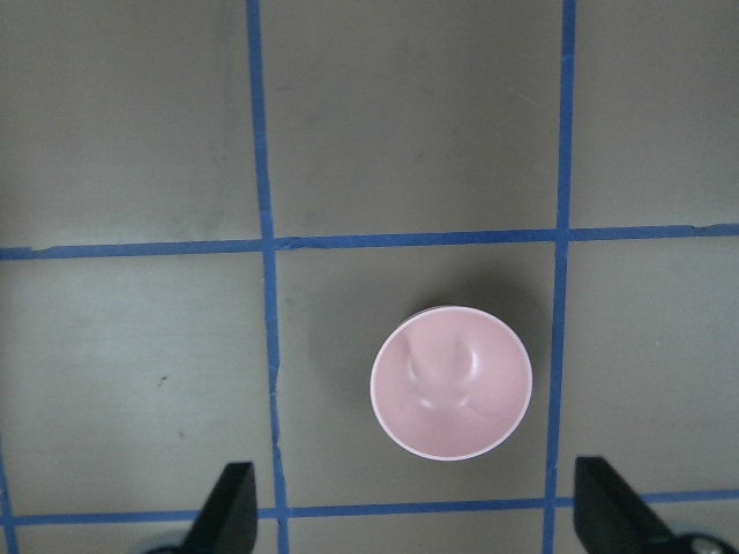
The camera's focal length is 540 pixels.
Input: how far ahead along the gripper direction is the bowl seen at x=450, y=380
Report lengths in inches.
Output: 11.1 in
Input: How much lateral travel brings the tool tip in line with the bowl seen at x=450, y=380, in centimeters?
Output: 5.1 cm to the right
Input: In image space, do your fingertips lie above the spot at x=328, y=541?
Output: yes
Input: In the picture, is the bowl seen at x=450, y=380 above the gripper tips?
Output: yes
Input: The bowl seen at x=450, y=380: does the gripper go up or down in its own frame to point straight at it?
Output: down
